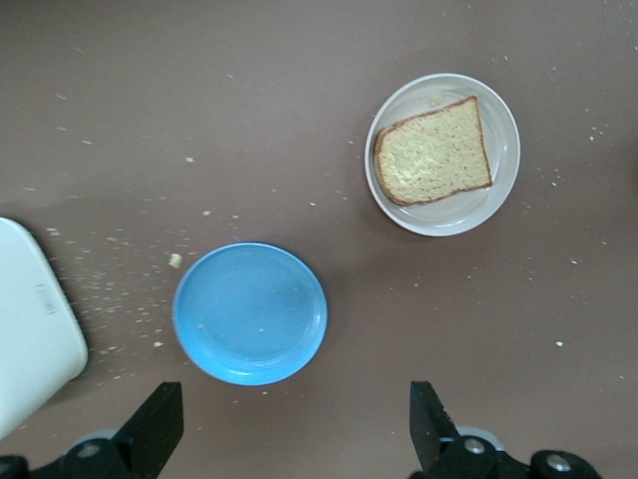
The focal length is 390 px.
Operator: depth of the bread slice
I need it in millimetres.
Robot: 480
Operator: Shift needed to aim at the bread slice, excluding any forward motion? I need it in millimetres. Positive means right and down.
Robot: (145, -142)
Operator: L/R offset to the blue plate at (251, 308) from the tips? I need it in millimetres. Use signs: + is right.
Robot: -85
Operator: How far is the blue plate beyond where the jaws currently end, along the gripper axis? I need it in millimetres.
Robot: 352
